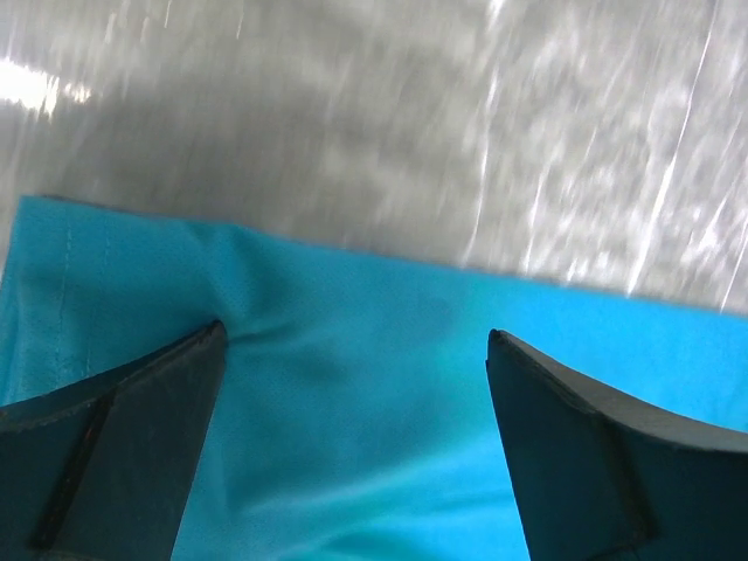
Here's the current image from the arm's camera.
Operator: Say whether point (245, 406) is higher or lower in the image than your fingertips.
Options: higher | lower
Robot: lower
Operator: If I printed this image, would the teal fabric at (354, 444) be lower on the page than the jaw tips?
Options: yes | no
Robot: yes
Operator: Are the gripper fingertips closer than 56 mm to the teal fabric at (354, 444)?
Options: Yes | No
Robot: No
